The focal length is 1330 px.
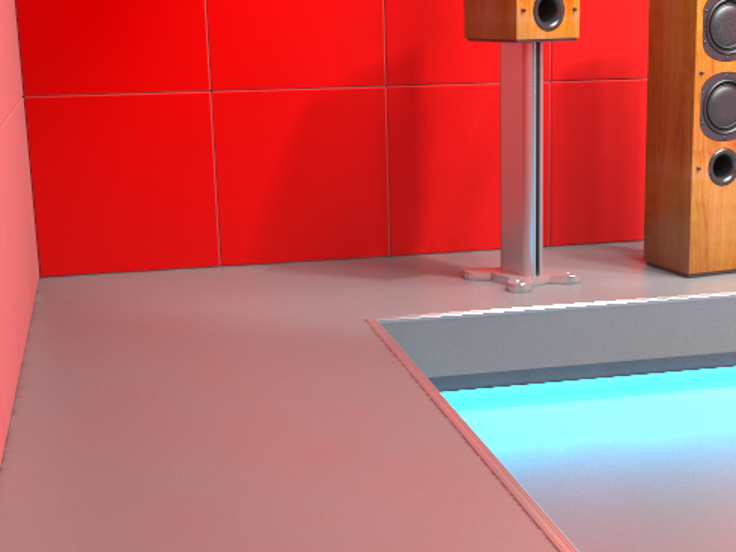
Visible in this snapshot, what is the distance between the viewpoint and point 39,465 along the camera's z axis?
7.42 ft

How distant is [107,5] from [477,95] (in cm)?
107

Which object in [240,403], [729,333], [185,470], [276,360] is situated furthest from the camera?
[729,333]

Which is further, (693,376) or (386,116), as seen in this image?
(386,116)

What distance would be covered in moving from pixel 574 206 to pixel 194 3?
127 centimetres

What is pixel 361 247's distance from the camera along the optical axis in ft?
13.0

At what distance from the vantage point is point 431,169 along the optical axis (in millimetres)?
3960

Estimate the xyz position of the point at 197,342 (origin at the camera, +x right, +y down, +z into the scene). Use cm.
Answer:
(-38, 15, 304)

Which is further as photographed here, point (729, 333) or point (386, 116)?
point (386, 116)

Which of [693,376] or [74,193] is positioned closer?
[693,376]

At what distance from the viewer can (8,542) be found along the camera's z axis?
6.37ft

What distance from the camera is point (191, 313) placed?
3.32 m

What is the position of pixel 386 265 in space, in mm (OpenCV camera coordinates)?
(53, -30, 3855)

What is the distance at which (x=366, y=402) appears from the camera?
8.37ft

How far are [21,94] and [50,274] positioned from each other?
0.51 m

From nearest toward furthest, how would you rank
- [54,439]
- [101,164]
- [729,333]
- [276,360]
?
[54,439], [276,360], [729,333], [101,164]

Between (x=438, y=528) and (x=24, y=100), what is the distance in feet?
7.29

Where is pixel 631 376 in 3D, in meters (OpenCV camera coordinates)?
(0.71, 0.27, 3.55)

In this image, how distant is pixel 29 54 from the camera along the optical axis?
145 inches

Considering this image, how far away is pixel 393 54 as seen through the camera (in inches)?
152

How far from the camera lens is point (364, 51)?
12.6 ft

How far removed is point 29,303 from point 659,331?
5.10 feet

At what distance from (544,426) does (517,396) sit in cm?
25
